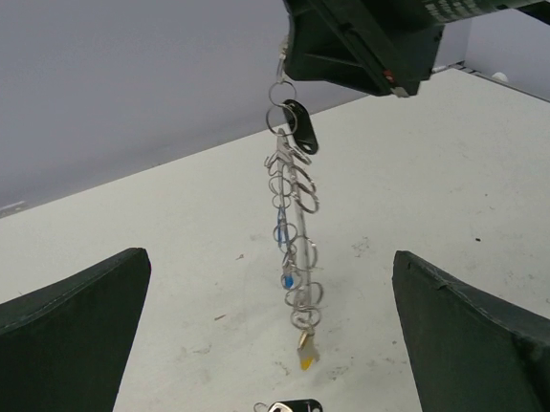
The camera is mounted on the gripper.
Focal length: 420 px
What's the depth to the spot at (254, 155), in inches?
Somewhere near 28.2 in.
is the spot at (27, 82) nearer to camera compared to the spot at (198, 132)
yes
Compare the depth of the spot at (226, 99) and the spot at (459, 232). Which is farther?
The spot at (226, 99) is further.
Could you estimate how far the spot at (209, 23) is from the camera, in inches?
I'd estimate 26.8 in.
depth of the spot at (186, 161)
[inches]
Maybe 28.5 in.
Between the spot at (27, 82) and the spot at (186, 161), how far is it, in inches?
Roughly 10.2 in in a straight line.
